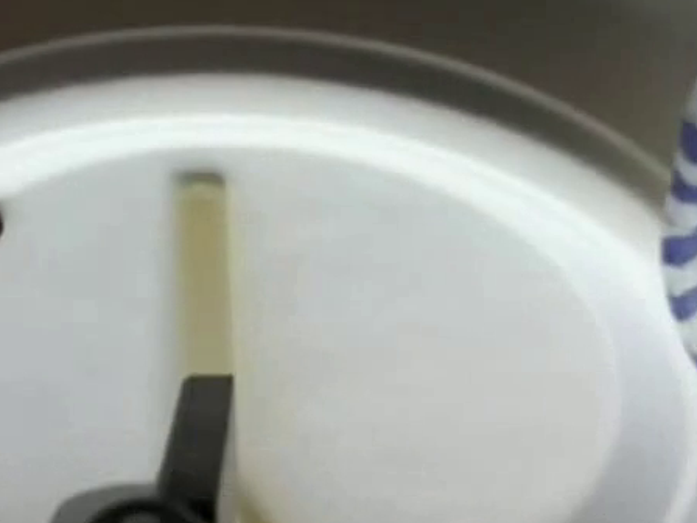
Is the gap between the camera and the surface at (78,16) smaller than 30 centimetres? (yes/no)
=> yes
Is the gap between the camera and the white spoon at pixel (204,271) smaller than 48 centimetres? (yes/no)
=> yes
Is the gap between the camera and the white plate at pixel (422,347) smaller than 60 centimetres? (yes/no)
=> yes
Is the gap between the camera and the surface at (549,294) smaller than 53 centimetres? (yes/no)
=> yes
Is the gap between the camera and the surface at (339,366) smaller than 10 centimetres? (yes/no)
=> no
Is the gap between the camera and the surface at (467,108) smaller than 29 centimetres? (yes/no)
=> yes
